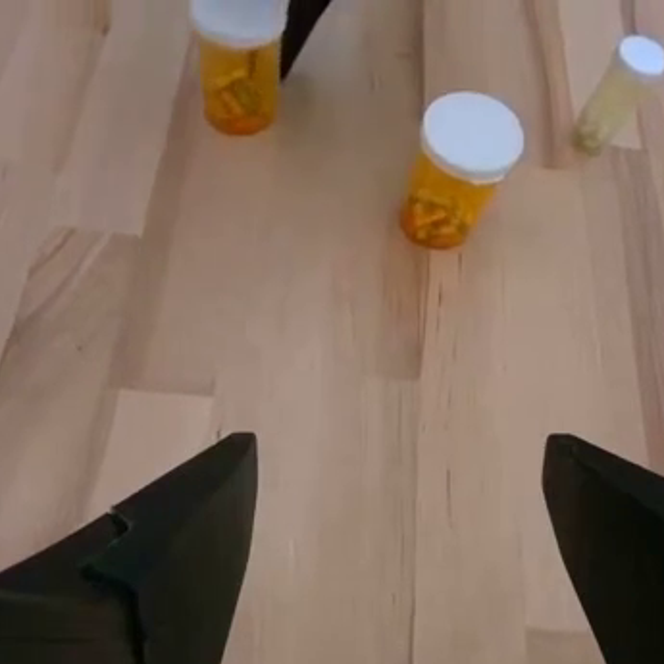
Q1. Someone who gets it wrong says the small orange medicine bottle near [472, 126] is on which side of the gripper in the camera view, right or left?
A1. left

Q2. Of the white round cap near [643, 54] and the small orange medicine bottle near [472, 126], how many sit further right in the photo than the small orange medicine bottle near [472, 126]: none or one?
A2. one

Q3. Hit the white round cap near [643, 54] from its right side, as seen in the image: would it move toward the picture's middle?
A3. yes

